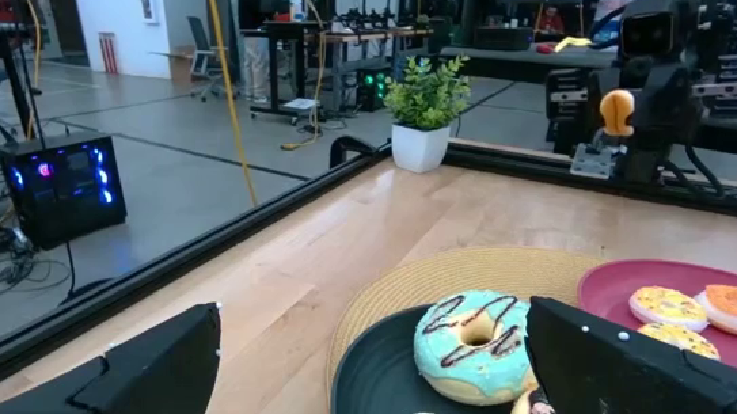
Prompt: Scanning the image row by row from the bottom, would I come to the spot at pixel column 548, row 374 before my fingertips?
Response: Yes.

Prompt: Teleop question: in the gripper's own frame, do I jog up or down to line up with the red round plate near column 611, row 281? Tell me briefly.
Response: Move the gripper down.

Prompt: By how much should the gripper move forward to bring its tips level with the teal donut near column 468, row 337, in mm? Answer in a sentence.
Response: To be level with the teal donut near column 468, row 337, the gripper must still advance 146 mm.

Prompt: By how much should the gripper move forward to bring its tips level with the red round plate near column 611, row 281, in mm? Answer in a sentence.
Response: To be level with the red round plate near column 611, row 281, the gripper must still advance 246 mm.

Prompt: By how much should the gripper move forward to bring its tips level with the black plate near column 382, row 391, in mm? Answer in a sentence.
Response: To be level with the black plate near column 382, row 391, the gripper must still advance 127 mm.

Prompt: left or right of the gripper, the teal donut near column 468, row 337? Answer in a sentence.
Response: For alignment with the teal donut near column 468, row 337, the direction of travel is right.

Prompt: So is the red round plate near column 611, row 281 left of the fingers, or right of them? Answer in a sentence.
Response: For alignment with the red round plate near column 611, row 281, the direction of travel is right.

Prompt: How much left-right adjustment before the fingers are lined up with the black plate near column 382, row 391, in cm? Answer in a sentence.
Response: Lining my fingers up with the black plate near column 382, row 391 takes a sideways move of 2.2 cm to the right.

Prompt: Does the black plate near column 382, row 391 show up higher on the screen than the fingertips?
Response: No.

